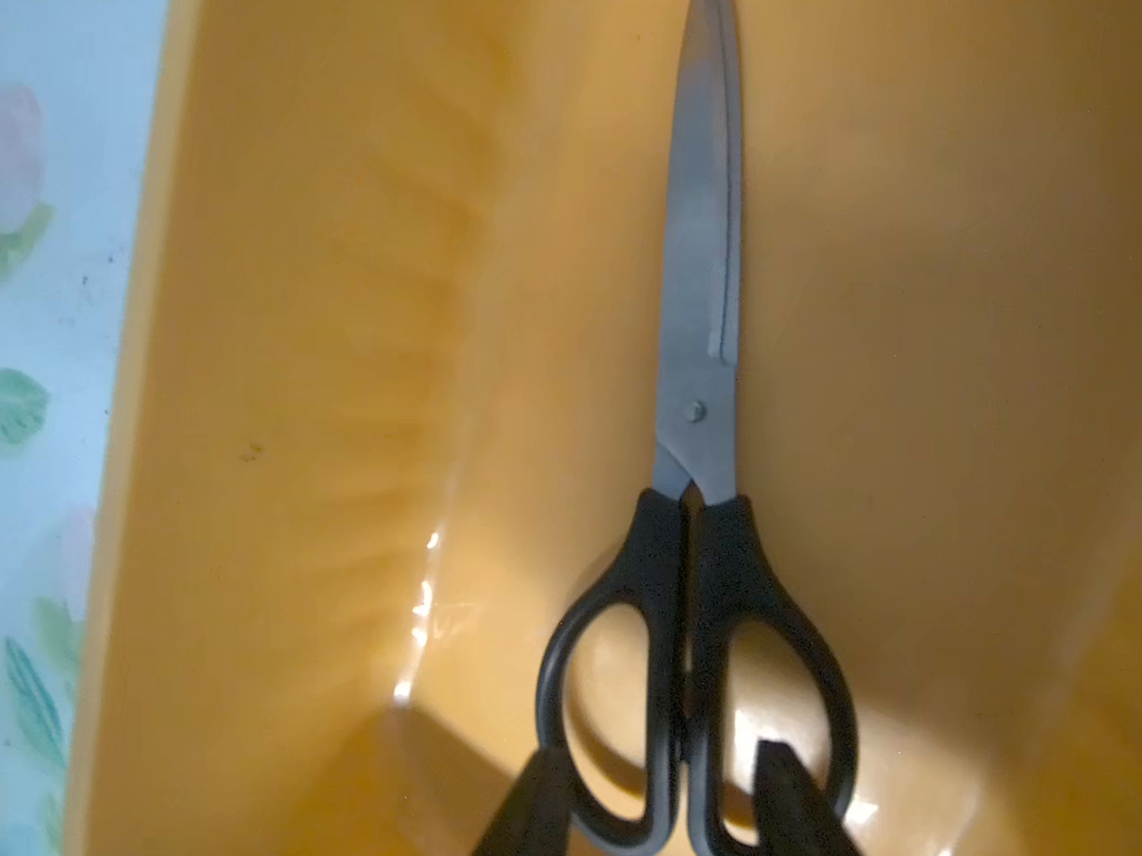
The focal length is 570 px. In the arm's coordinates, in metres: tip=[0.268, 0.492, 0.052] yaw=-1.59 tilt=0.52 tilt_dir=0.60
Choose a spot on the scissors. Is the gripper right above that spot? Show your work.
Scissors: pixel (742, 593)
Spot straight below the gripper: (683, 709)
Error right in the picture ≈ 0.012 m
Error up in the picture ≈ 0.023 m
Picture right, in the arm's axes = (cos(yaw), sin(yaw)) = (cos(-1.59), sin(-1.59)) = (-0.019, -1.000)
Picture up, in the arm's axes = (-sin(yaw), cos(yaw)) = (1.000, -0.019)
Move = error right * picture right + error up * picture up = 0.012 * (-0.019, -1.000) + 0.023 * (1.000, -0.019) = (0.023, -0.012) m
Target = tip + move = (0.268, 0.492) + (0.023, -0.012) = (0.291, 0.480) m
Length of the move = sqrt(0.023^2 + (-0.012)^2) = 0.026 m
Lined up (within 0.02 m)? 0.026 >= 0.02, so no
